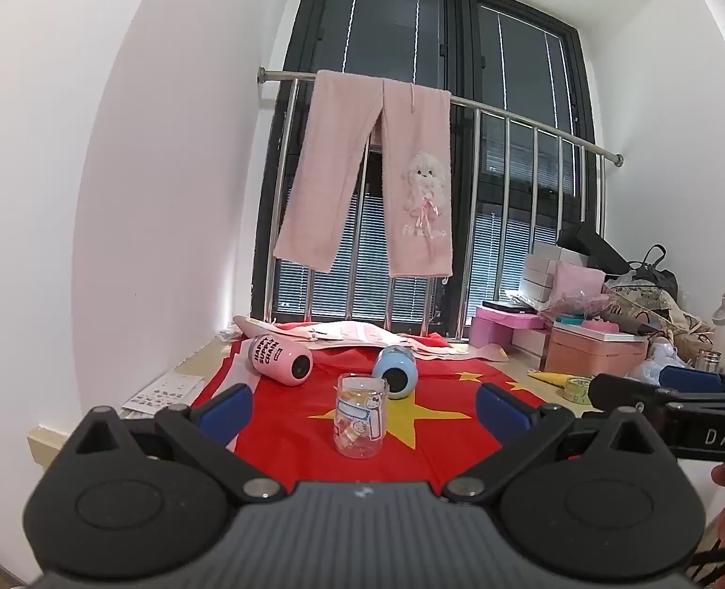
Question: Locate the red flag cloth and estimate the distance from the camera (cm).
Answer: (283,432), 43.1 centimetres

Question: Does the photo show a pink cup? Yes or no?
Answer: Yes

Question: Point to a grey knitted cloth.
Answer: I can't find the grey knitted cloth in this picture.

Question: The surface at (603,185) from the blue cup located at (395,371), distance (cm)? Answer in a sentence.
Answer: I get 139.1 centimetres.

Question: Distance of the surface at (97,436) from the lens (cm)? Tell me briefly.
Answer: Around 7.0 centimetres.

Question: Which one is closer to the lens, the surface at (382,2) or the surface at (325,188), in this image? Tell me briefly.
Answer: Should be the surface at (325,188).

